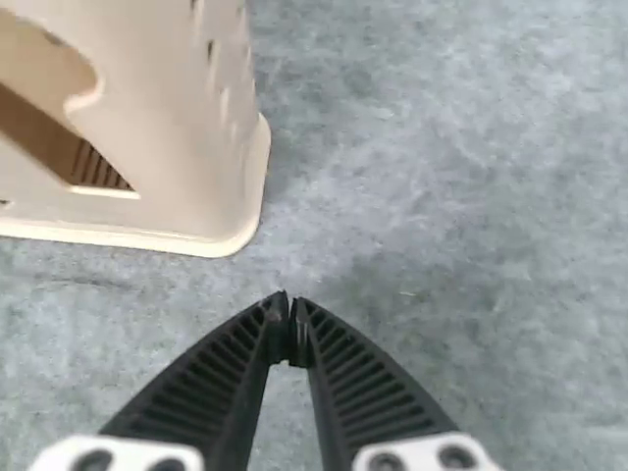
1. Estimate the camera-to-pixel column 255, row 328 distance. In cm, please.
11.5 cm
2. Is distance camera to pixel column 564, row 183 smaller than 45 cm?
Yes
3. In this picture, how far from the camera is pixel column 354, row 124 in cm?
20.0 cm
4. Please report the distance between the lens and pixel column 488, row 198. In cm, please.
18.9 cm
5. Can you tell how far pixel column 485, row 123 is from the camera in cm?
19.9 cm
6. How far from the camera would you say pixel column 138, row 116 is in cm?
9.6 cm
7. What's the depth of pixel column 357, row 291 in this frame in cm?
17.7 cm
